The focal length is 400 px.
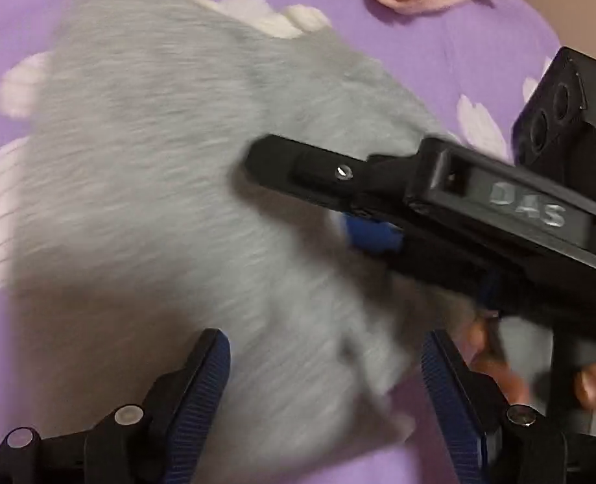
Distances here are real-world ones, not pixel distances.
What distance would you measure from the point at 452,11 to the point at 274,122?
0.31 meters

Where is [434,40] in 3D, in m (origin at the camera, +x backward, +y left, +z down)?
(-0.356, -0.137, -0.207)

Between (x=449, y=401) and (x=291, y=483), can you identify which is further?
(x=291, y=483)

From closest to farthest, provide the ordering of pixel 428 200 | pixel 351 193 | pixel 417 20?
pixel 428 200
pixel 351 193
pixel 417 20

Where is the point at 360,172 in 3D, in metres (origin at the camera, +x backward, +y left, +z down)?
(-0.124, -0.019, -0.022)

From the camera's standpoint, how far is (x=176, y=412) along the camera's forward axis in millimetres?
81

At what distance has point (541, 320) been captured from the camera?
0.13 m

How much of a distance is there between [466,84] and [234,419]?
38.5 cm

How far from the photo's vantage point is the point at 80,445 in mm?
72

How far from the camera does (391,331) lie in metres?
0.19

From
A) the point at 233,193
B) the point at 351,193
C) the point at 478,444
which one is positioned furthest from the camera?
the point at 233,193

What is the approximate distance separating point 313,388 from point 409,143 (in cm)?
17.3

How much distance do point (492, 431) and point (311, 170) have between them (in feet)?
0.31

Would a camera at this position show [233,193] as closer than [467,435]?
No

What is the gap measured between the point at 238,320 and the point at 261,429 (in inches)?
1.85

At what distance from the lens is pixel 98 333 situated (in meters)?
0.15

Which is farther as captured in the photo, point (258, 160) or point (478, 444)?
point (258, 160)

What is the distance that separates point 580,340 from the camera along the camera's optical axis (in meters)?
0.12

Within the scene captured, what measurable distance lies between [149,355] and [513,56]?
555 millimetres

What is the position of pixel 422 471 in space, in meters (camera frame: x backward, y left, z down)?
(-0.176, -0.062, 0.120)

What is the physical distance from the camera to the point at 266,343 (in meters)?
0.17

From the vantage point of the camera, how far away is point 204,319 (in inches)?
6.44

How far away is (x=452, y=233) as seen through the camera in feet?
0.37
